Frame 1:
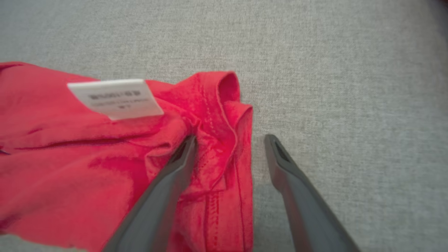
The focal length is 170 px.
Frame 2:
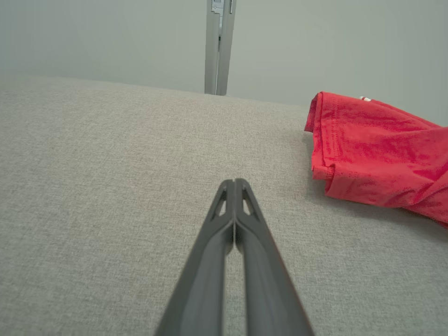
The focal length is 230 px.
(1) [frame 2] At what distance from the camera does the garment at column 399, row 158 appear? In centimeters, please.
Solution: 22.4 centimeters
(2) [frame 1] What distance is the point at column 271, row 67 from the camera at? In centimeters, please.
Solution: 11.2 centimeters
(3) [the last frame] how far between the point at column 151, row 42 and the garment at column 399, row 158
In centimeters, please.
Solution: 68.8 centimeters
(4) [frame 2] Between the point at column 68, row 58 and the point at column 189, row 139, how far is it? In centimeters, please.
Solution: 68.1 centimeters
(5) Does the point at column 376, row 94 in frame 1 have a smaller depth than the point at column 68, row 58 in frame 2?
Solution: yes
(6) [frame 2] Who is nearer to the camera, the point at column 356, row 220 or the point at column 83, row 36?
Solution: the point at column 356, row 220
